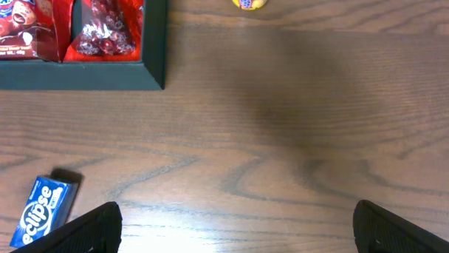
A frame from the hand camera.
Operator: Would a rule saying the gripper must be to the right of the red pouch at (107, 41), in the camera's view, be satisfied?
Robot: yes
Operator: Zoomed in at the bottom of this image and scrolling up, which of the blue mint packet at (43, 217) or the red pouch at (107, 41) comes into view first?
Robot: the blue mint packet
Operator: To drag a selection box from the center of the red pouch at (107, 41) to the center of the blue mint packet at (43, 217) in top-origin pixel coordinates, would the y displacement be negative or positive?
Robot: positive
